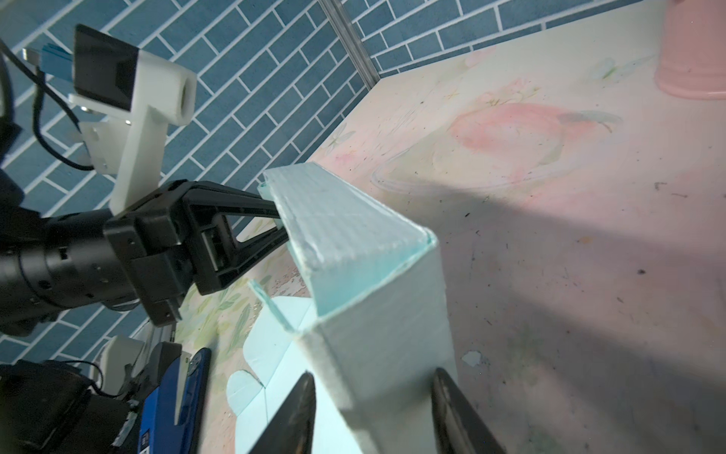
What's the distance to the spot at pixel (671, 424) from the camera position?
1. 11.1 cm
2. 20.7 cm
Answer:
1. 11.1 cm
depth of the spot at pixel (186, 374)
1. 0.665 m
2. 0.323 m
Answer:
2. 0.323 m
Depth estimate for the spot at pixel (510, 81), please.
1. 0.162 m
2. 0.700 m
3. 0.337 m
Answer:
3. 0.337 m
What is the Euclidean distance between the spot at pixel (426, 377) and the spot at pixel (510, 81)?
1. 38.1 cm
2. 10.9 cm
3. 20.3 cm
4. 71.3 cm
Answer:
1. 38.1 cm
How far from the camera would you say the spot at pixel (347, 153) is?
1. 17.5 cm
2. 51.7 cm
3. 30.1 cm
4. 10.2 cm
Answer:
2. 51.7 cm
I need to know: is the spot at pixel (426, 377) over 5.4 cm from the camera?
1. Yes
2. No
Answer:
1. Yes
